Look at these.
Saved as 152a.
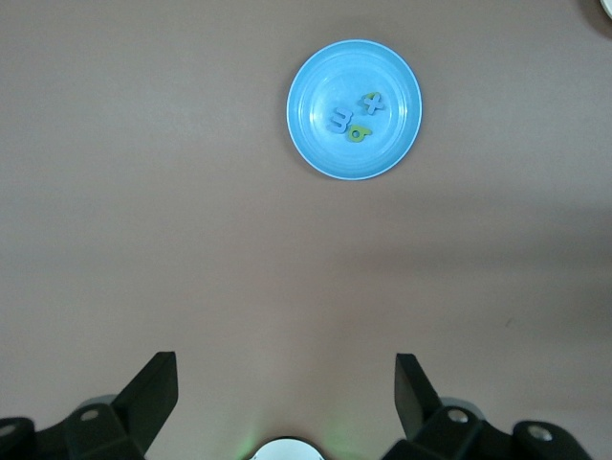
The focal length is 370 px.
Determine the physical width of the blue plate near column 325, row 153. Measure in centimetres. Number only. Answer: 20.1
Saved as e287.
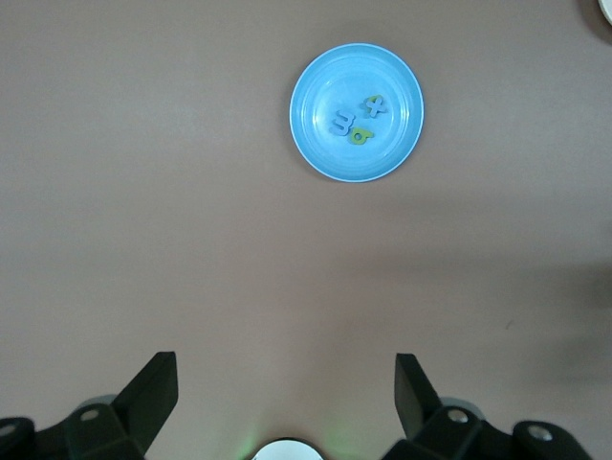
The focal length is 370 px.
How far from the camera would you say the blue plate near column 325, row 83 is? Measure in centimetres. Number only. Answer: 55.9
